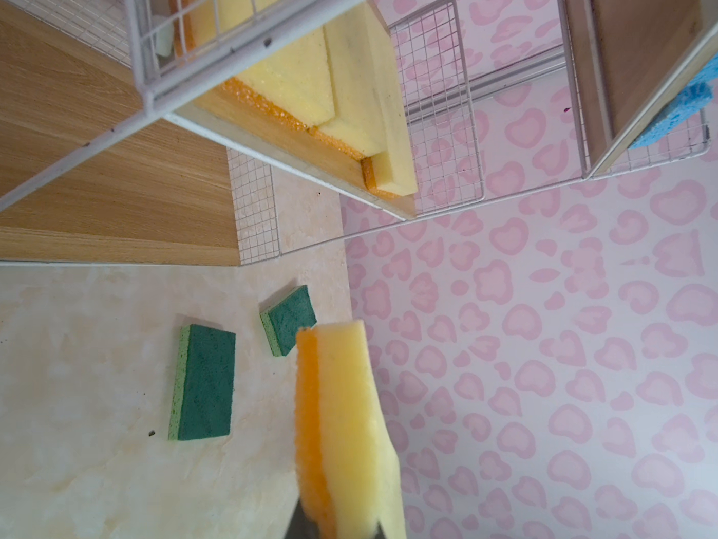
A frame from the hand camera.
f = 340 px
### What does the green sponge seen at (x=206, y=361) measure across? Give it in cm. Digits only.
6.9

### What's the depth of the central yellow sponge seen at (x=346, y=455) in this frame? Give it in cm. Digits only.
7.7

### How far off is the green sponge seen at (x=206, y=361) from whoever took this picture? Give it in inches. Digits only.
15.5

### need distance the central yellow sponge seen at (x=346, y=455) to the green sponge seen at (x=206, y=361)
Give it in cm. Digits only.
35.1

